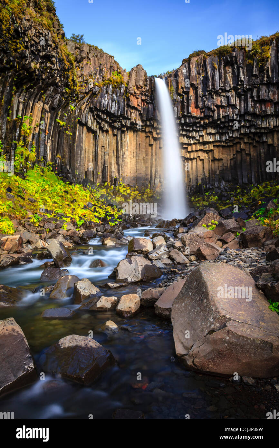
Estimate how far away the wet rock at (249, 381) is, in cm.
321.5
